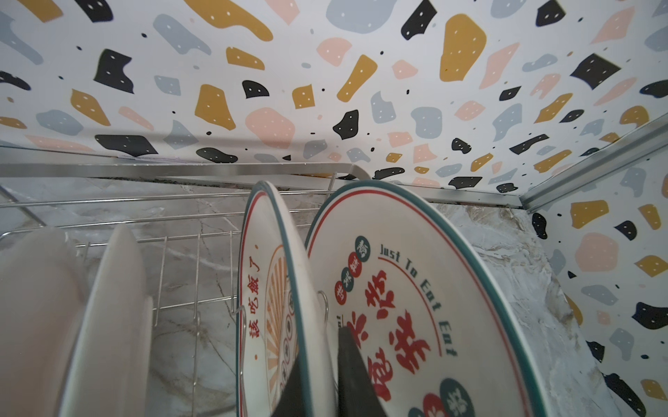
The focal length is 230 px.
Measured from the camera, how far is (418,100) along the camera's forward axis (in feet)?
0.86

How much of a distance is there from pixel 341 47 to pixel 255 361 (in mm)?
258

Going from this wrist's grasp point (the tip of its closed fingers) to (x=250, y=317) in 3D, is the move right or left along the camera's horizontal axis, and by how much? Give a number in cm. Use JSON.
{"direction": "left", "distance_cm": 6.2}

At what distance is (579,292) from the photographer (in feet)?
1.32

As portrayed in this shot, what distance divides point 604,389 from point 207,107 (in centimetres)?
59.9

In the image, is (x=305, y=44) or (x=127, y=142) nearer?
(x=305, y=44)

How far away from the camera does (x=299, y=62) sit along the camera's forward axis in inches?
8.57

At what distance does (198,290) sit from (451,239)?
24.2 cm

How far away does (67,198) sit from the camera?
0.806 feet

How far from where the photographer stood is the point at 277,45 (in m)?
0.20

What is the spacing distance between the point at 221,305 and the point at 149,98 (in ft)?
0.69

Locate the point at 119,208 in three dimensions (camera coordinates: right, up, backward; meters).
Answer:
(-0.229, -0.001, -0.255)

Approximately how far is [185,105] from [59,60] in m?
0.09

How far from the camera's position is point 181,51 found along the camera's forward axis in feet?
0.66

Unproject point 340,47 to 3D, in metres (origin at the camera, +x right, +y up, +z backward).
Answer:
(0.011, 0.134, -0.210)

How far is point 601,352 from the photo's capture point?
0.37 metres

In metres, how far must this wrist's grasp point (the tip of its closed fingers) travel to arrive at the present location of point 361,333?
0.09

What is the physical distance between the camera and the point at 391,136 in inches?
12.09

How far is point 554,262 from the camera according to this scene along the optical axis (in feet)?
1.43

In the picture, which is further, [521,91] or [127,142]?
[127,142]

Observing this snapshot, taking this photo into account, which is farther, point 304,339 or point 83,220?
point 83,220

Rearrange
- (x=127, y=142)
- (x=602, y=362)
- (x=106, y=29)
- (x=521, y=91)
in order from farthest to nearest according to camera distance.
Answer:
1. (x=602, y=362)
2. (x=127, y=142)
3. (x=521, y=91)
4. (x=106, y=29)

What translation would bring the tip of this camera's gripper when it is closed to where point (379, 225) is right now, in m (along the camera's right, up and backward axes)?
(0.032, 0.039, -0.057)

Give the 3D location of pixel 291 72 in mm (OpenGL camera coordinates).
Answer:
(-37, 122, -226)

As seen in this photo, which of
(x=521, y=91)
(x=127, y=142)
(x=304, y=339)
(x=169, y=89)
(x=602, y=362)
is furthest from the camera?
(x=602, y=362)

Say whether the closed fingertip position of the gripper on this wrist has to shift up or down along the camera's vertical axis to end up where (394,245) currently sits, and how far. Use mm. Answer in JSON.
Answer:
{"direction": "up", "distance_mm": 29}

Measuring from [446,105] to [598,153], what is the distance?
298mm
